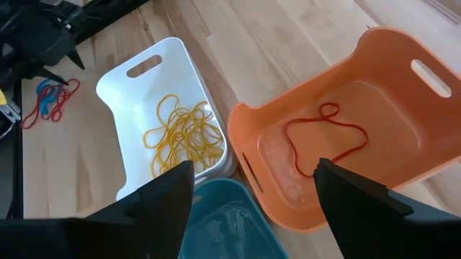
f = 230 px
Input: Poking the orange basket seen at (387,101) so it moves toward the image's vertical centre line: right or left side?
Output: right
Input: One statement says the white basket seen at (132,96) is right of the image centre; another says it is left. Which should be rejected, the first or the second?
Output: the first
